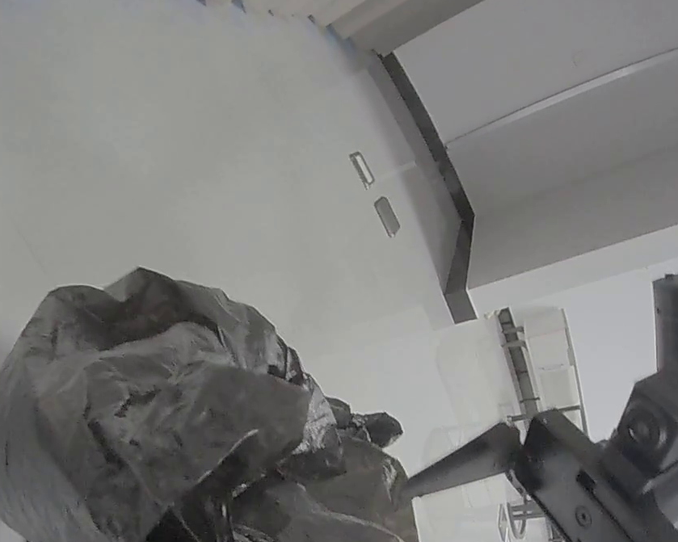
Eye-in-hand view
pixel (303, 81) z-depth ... 125.4 centimetres
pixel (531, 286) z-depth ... 160.9 centimetres
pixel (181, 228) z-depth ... 58.1 centimetres
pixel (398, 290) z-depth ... 127.2 centimetres
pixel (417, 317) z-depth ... 134.9 centimetres
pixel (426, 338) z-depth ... 135.9 centimetres
